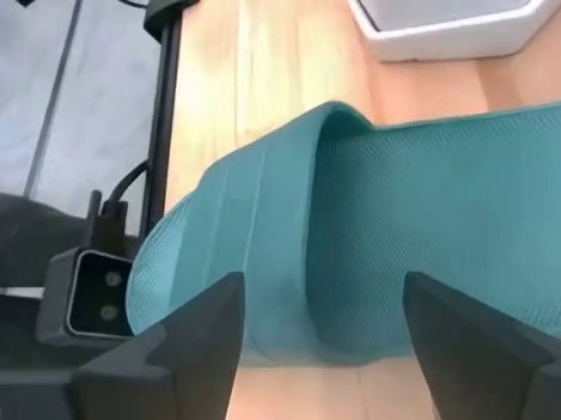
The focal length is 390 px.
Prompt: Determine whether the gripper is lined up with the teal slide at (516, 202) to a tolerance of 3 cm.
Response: No

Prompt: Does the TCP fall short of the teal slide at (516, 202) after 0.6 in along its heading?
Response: Yes

